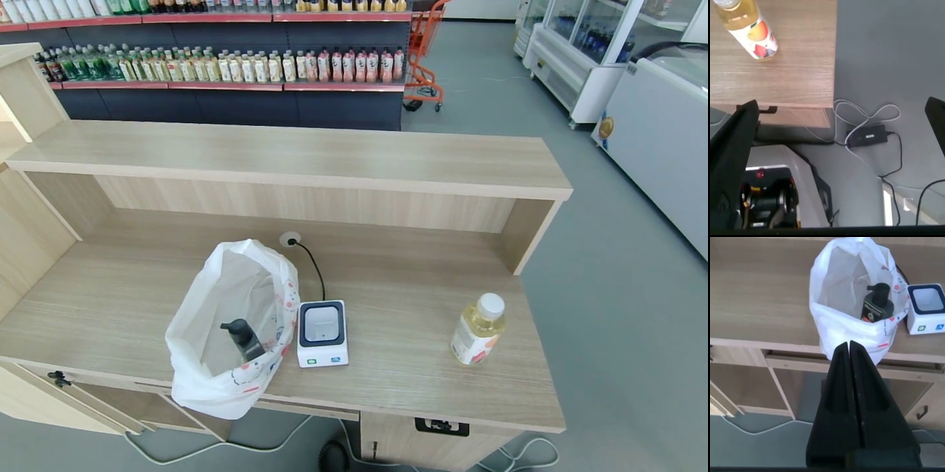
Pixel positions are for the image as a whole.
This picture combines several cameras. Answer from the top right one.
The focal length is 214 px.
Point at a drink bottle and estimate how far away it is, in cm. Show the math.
Location: (744, 26)
Endpoints: (732, 34), (762, 17)
Size in the image = √((762 - 732)² + (34 - 17)²) = 34 px
Real size ≈ 5.8 cm
Depth = focal length · real size / size in the image = 214 · 5.8 / 34 = 36.5 cm
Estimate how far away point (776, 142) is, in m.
1.209
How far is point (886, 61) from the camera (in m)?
1.259
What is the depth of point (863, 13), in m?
1.317
